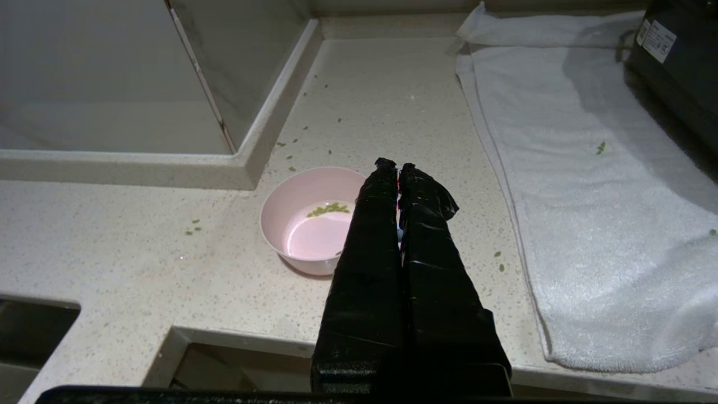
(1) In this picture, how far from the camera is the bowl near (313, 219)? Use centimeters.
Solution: about 36.8 cm
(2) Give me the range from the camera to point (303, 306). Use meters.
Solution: about 0.311 m
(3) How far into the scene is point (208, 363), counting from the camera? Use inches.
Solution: about 13.5 in
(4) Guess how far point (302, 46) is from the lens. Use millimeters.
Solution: about 563 mm
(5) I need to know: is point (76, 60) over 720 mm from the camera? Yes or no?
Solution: no
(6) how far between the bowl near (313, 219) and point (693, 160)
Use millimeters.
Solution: about 401 mm
